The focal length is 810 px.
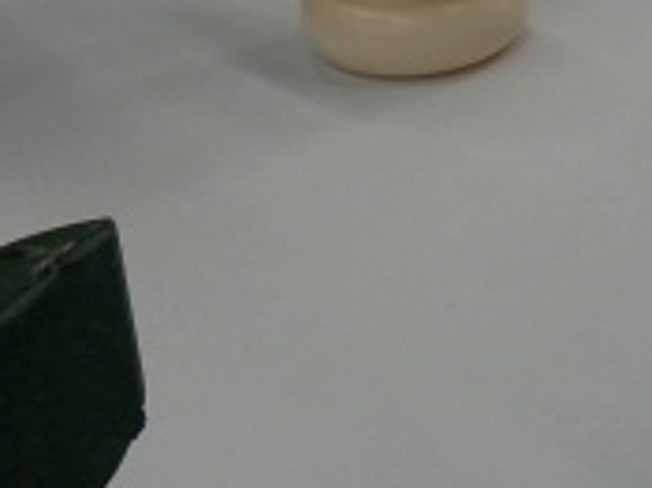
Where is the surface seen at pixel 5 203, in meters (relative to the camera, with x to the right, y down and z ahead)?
(-0.111, -0.014, 0.312)

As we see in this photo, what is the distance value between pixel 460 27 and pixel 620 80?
6.9 centimetres

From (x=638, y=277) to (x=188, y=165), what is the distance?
172mm

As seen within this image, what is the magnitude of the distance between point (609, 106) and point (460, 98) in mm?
60

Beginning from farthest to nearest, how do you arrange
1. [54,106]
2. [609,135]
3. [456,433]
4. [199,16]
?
[199,16]
[54,106]
[609,135]
[456,433]

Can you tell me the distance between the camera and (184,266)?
0.853 feet

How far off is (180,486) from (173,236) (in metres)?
0.10

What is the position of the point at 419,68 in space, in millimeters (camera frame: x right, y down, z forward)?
(40, -73, 339)

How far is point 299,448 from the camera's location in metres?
0.19

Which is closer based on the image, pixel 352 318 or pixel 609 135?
pixel 352 318

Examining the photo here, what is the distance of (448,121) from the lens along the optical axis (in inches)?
12.18

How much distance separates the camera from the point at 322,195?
28.0 centimetres

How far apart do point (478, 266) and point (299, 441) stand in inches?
2.99

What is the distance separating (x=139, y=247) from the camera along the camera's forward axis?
273mm

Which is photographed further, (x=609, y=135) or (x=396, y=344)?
(x=609, y=135)

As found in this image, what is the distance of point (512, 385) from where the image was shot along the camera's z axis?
7.58 inches

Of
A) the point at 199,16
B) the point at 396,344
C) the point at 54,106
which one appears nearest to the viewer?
the point at 396,344

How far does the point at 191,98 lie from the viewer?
0.36 metres

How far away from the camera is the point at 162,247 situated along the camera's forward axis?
27.1 centimetres

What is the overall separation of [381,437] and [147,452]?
5.5 centimetres

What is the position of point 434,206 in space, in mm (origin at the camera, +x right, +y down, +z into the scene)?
(36, -12, 263)

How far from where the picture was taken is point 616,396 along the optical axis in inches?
7.18
